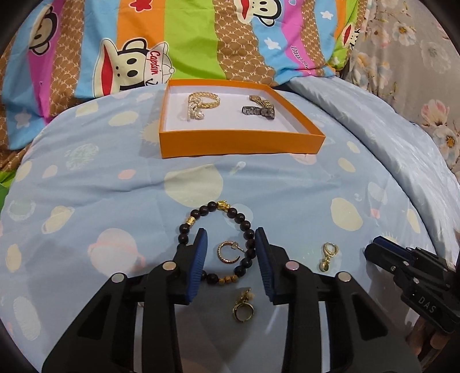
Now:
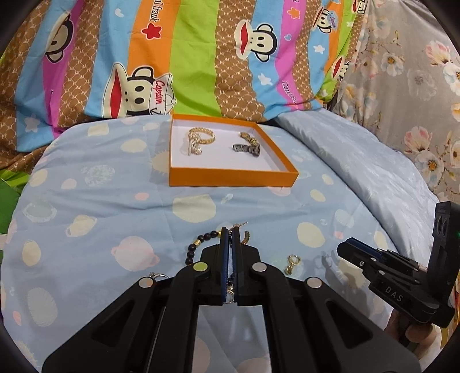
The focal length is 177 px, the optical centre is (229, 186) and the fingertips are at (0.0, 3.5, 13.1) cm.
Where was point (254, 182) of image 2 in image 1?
[271, 147]
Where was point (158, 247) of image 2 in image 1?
[144, 242]
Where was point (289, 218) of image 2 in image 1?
[319, 193]
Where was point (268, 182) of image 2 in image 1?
[288, 147]
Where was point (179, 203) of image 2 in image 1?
[173, 178]
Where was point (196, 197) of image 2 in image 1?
[196, 168]
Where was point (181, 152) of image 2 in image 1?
[179, 118]
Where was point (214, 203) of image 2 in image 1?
[220, 175]
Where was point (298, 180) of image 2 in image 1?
[323, 145]
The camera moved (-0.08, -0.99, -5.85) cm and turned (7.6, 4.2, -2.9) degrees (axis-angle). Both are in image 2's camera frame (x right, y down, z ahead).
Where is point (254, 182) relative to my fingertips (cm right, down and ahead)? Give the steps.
Match in image 1: (271, 147)
Lens distortion: small
Corrected for the turn = (271, 147) rotated by (-7.6, -4.2, 2.9) degrees = (258, 173)
Disparity in y = 173 - 182 = -9 px, too small to triangulate
Depth: about 26.4 cm
Right of the camera: about 3.6 cm
Down from the camera: about -0.7 cm
Offset = (right, down, depth) - fingertips = (3.6, -0.7, 26.4) - (0.0, 3.5, 13.1) = (3.6, -4.2, 13.3) cm
Between the fingers? no
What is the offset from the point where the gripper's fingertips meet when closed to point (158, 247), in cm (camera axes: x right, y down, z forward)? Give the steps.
Match in image 1: (144, 242)
Lens distortion: noticeable, but triangulation still works here
Corrected for the turn = (144, 242) rotated by (-7.6, -4.2, 2.9) degrees = (119, 267)
Disparity in x = 119 - 158 = -39 px
Pixels from centre = 119 - 229 = -110 px
Depth = (focal length * move right - pixels from centre * move ahead) / disparity = (177 * (-0.08) - (-110) * (-5.85)) / (-39) = (-14.16 - 643.5) / (-39) = -657.66 / (-39) = 16.9 cm
Right of the camera: about -7.6 cm
Down from the camera: about 6.5 cm
Offset = (right, down, depth) - fingertips = (-7.6, 6.5, 16.9) - (0.0, 3.5, 13.1) = (-7.6, 3.0, 3.8) cm
Between the fingers? no
